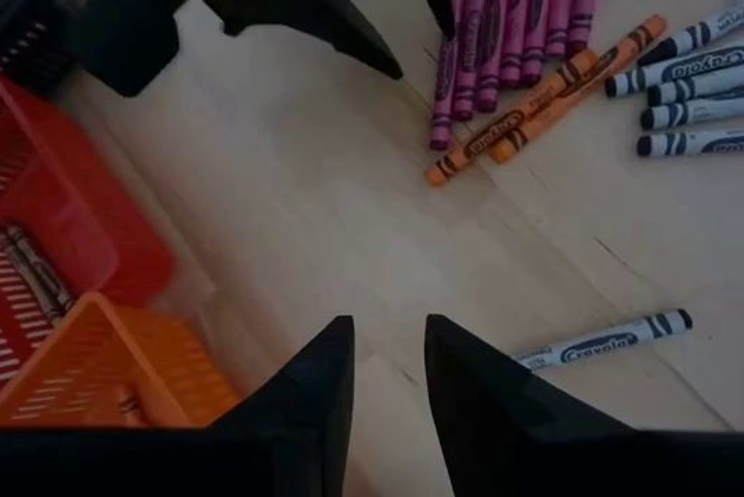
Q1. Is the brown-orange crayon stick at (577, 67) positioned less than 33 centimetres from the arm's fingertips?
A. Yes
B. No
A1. A

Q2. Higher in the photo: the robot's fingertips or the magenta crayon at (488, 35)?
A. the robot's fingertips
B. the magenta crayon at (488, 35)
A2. B

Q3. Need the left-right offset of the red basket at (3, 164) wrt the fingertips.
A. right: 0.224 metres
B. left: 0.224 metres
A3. B

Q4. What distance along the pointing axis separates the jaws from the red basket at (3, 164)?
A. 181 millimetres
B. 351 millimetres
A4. A

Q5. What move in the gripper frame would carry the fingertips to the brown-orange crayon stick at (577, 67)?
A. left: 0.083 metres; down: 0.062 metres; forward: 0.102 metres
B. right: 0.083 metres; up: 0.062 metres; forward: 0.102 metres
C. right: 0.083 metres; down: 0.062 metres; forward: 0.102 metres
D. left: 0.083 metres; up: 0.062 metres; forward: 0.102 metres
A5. B

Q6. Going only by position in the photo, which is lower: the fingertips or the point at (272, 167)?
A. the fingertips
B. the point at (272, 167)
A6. A

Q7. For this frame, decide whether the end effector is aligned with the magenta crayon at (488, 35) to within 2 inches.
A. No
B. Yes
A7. A

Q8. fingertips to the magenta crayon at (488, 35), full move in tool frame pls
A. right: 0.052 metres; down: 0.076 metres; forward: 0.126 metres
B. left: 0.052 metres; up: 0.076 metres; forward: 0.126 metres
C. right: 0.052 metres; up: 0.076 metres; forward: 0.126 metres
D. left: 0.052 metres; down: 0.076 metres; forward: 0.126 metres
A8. C

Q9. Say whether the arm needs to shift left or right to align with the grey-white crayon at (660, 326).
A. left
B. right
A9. B

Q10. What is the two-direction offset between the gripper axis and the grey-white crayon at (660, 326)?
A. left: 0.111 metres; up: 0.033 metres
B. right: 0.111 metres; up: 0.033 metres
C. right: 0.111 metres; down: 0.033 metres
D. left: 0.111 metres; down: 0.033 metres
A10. C

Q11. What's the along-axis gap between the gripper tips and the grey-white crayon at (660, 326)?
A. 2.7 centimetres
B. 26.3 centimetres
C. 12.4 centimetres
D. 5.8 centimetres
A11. D

